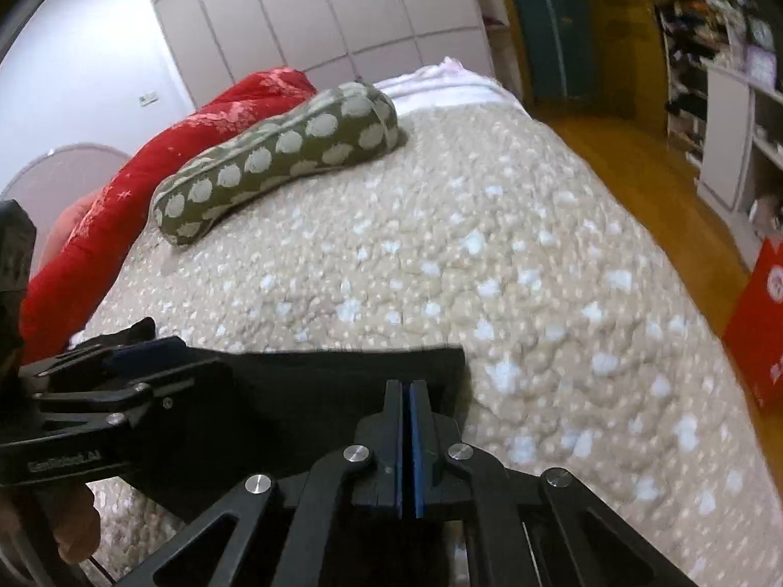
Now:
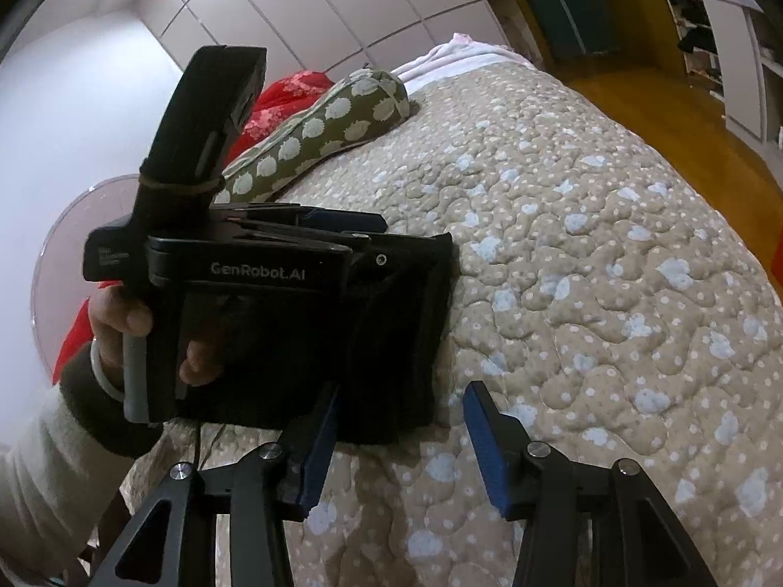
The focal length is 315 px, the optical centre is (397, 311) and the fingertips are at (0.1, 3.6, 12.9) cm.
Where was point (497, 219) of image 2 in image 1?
[516, 337]
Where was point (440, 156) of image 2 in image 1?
[443, 223]
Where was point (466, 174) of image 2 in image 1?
[477, 260]
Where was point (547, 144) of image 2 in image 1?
[571, 241]
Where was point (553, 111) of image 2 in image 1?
[571, 190]
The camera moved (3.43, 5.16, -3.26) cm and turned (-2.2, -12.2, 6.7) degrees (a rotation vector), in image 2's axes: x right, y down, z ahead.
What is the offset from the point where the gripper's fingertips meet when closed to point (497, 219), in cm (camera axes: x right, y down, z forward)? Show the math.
Same point in image 1: (516, 337)
Lens distortion: small
Corrected for the turn = (516, 337) rotated by (2.2, 12.2, -6.7) degrees = (602, 307)
Parallax in x = 602 - 497 = 105 px
Pixels from centre = 602 - 397 = 205 px
Depth = (focal length * move right - pixels from centre * move ahead) / parallax = (315 * 3.43 - 205 * (-3.26)) / 105 = (1080.45 - (-668.3)) / 105 = 1748.75 / 105 = 16.7 cm
Right of the camera ~ 5.7 cm
Down from the camera ~ -5.2 cm
From the fingertips = (right, down, depth) - fingertips = (5.7, -5.2, 16.7) - (0.1, 3.6, 12.9) = (5.6, -8.8, 3.8) cm
Between the fingers? no
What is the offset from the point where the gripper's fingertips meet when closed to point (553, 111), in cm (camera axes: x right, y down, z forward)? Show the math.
Same point in image 1: (571, 190)
Lens distortion: too large to triangulate
Estimated depth ~ 21.0 cm
Right of the camera ~ 13.7 cm
Down from the camera ~ -17.6 cm
From the fingertips = (right, down, depth) - fingertips = (13.7, -17.6, 21.0) - (0.1, 3.6, 12.9) = (13.6, -21.2, 8.1) cm
Between the fingers? no
